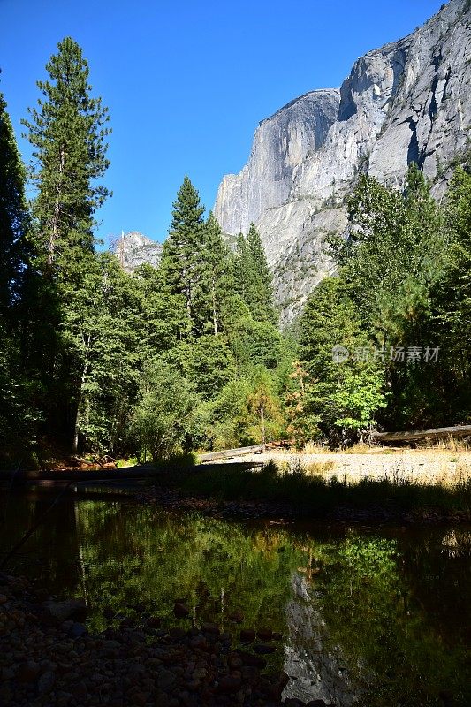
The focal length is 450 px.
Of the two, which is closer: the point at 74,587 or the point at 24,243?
the point at 74,587

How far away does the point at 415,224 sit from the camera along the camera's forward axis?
27.1 m

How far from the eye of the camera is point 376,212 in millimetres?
28156

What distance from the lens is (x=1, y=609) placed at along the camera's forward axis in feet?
12.7

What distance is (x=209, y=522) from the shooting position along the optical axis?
8.80 metres

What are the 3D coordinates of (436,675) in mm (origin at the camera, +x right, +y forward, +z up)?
(1430, 3207, -2286)

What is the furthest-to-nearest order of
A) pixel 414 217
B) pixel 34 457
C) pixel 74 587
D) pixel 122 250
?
pixel 122 250
pixel 414 217
pixel 34 457
pixel 74 587

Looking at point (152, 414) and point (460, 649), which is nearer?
point (460, 649)

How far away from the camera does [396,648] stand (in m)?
3.59

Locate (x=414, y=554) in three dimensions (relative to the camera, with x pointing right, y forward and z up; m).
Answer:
(2.43, 6.12, -2.72)

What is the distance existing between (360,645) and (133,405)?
724 inches

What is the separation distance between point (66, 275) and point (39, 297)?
4.13 metres

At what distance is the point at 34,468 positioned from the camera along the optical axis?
1673cm

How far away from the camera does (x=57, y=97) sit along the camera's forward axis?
25.1 m

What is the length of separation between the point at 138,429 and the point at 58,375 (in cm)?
572

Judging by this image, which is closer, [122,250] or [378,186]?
[378,186]

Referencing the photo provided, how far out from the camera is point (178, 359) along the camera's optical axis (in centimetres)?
2822

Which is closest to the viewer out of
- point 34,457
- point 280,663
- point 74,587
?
point 280,663

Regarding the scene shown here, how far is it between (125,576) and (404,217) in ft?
88.5

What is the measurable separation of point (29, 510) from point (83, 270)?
16.0 meters

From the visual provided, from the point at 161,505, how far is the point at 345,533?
4903 mm

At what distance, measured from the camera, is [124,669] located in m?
2.99

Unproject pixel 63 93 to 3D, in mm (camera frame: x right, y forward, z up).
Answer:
(-9663, 25344, 14594)
